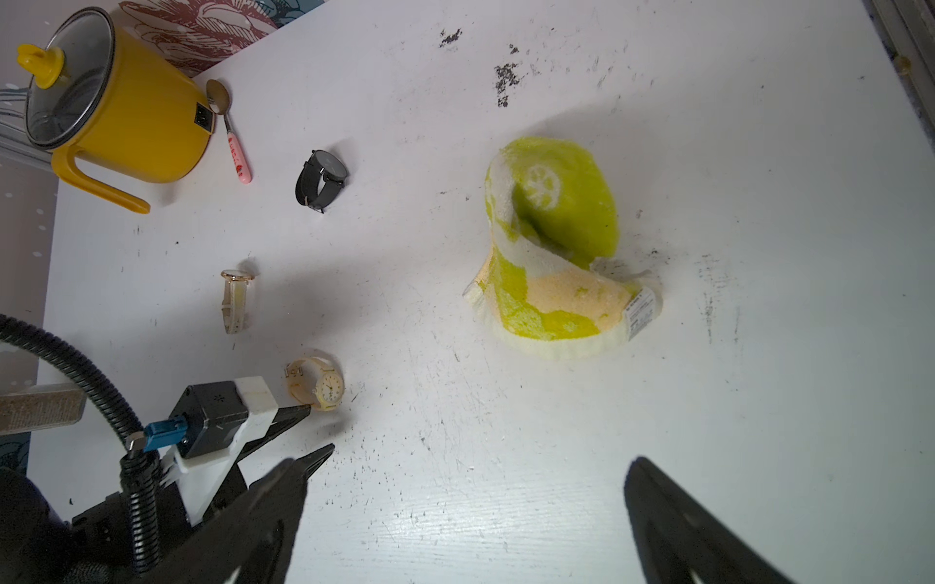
With col = int(2 * x / width), which index would the black watch get, column 1 or column 0?
A. column 0 B. column 1
A.
If each half of the frame held a separate inventory, which half's inventory, left or right, would contain the black watch?
A. left B. right
A.
